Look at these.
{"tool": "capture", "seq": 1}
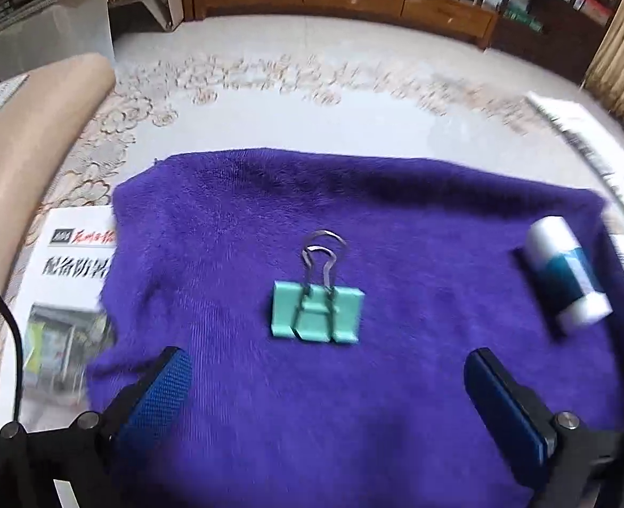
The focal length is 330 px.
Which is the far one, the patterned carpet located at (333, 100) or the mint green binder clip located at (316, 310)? The patterned carpet.
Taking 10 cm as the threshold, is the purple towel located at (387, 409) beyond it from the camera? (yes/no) Yes.
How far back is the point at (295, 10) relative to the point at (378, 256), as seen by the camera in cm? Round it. 128 cm.
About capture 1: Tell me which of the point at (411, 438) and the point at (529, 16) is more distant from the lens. The point at (529, 16).
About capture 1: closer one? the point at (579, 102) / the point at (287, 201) The point at (287, 201).
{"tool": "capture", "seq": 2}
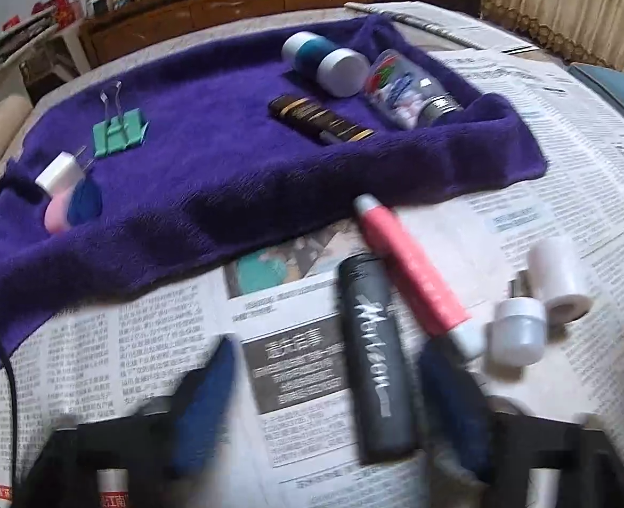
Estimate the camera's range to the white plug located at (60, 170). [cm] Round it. 16 cm.
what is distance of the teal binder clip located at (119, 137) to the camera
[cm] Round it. 20 cm.
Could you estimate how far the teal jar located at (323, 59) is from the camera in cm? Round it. 20 cm.
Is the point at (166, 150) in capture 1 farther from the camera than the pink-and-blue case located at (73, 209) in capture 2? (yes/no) Yes.
